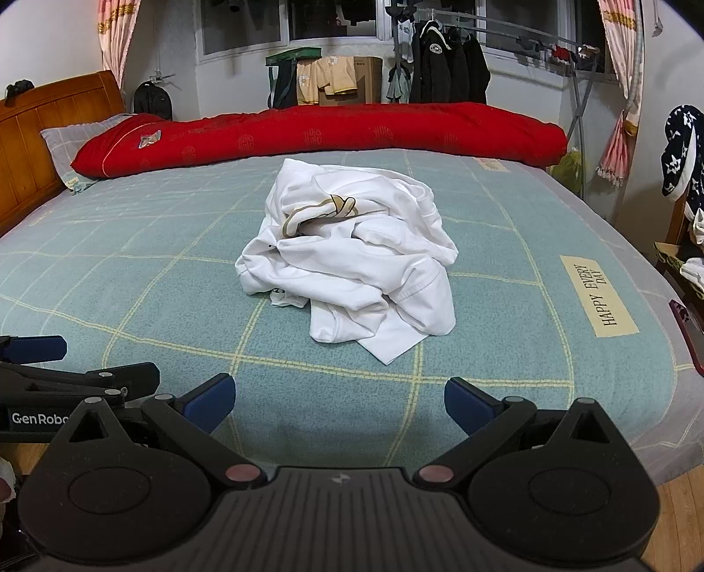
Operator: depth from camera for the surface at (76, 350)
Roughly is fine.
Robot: 28 cm
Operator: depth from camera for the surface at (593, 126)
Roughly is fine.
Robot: 151 cm
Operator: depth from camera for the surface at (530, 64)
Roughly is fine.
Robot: 173 cm
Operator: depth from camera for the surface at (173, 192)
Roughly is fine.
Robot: 67 cm
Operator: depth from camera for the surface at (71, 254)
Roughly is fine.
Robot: 45 cm
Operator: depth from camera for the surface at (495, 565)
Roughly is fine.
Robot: 3 cm
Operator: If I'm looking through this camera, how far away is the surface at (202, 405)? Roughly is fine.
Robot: 10 cm
